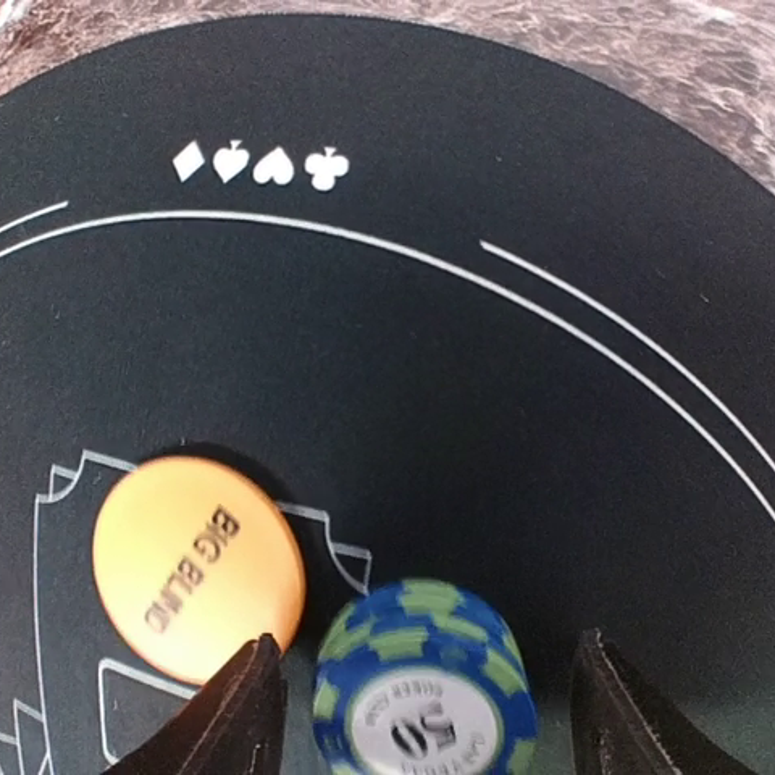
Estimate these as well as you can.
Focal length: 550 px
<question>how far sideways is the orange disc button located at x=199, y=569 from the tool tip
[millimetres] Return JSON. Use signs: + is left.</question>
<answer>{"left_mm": 46}</answer>
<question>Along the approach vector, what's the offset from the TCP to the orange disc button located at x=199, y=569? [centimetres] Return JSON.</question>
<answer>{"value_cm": 1.3}</answer>
